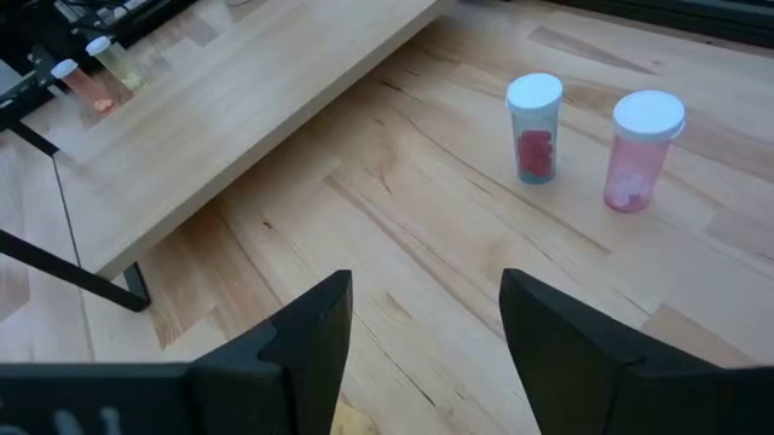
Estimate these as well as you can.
Before approaching the pink bottle seen at (x=640, y=148), how far must I move horizontally and vertically to be lined up? Answer in centimeters.
Answer: right by 9.9 / up by 2.4
